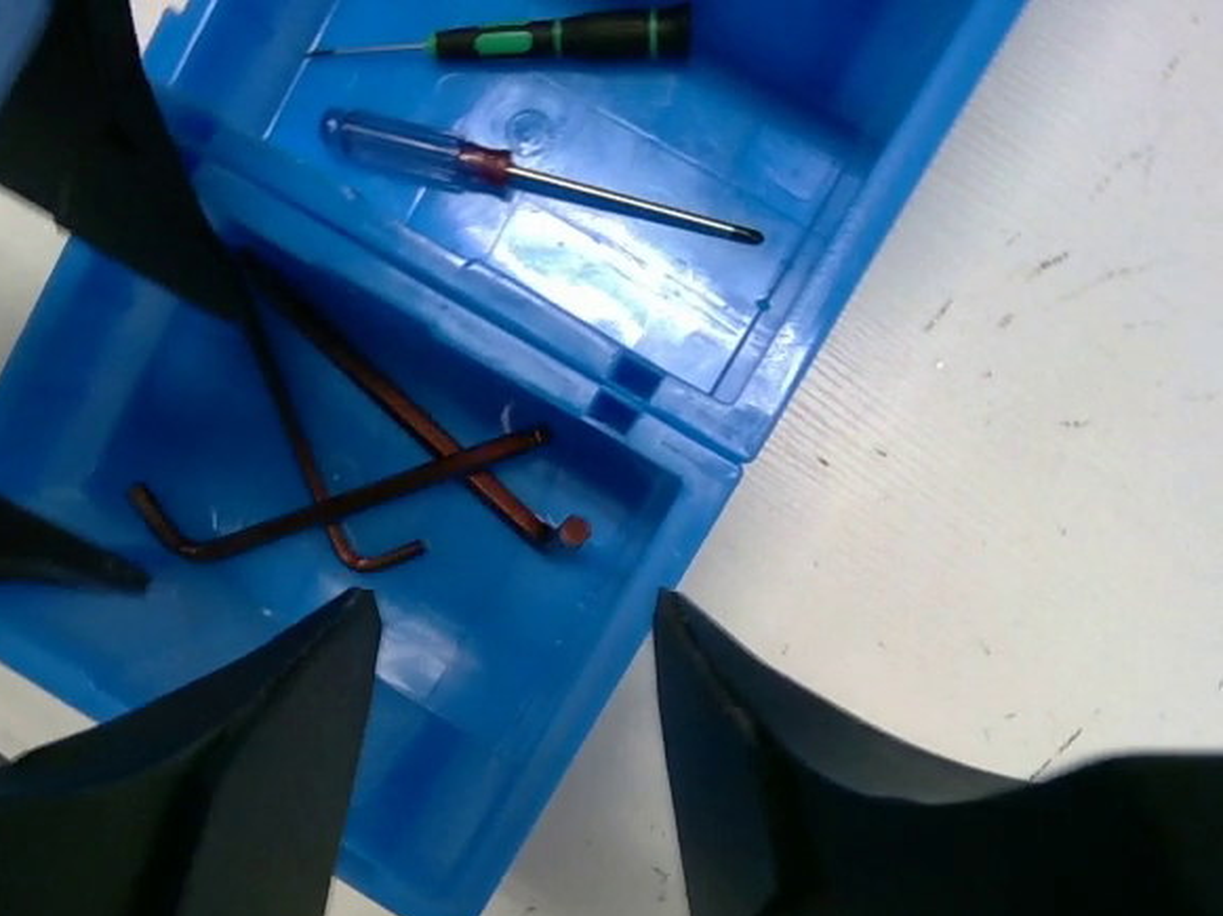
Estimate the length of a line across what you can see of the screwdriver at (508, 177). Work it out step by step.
Physical size ≈ 16.8 cm
Edge pixels: (323, 126), (747, 243)
Size in pixels = √((747 − 323)² + (243 − 126)²) = 440 px
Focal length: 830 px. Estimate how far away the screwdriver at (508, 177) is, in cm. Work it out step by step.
Distance from the camera = focal length × physical size / size in pixels = 830 × 16.8 / 440 = 31.7 cm
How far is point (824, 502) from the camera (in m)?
0.308
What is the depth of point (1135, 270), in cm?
29.1
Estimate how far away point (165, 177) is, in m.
0.201
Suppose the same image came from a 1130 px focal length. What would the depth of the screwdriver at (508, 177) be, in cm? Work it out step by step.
Distance from the camera = focal length × physical size / size in pixels = 1130 × 16.8 / 440 = 43.1 cm
